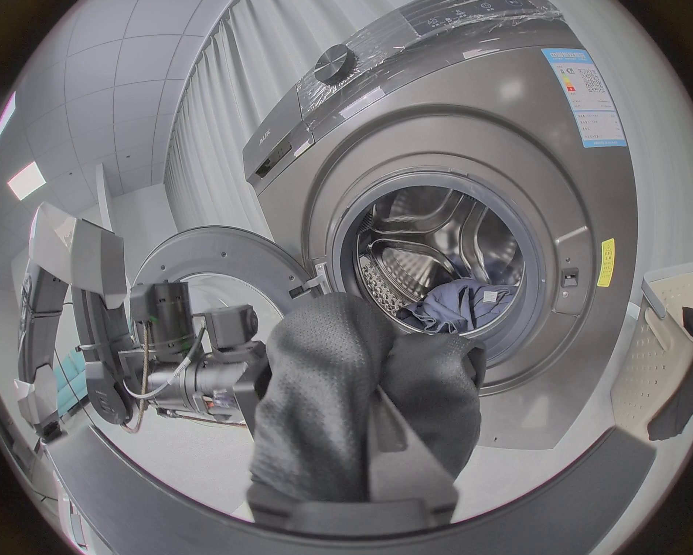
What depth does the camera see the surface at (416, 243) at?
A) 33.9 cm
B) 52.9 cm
B

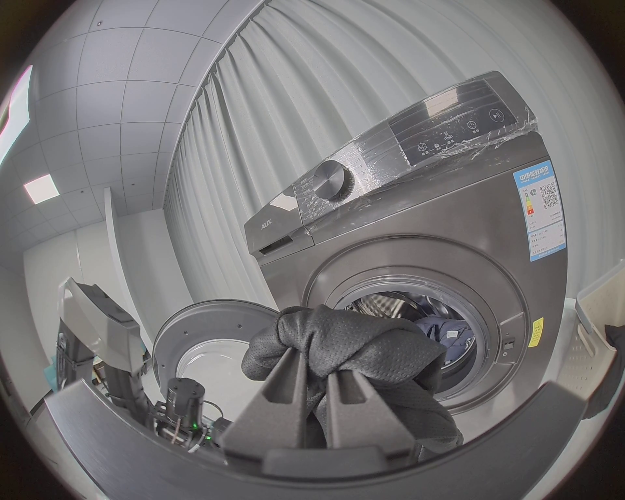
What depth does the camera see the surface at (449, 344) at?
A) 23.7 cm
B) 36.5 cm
B

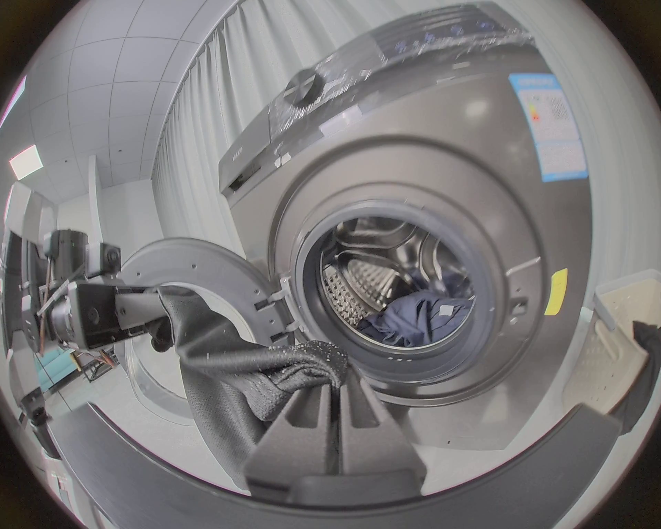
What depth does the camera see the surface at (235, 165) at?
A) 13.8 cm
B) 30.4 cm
B

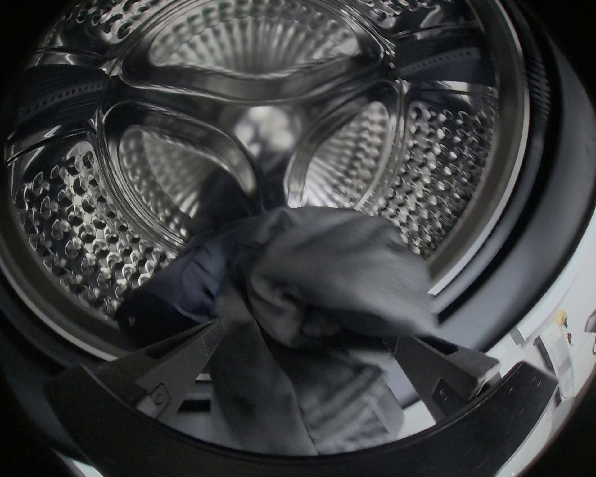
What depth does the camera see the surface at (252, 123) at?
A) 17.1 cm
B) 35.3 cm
A

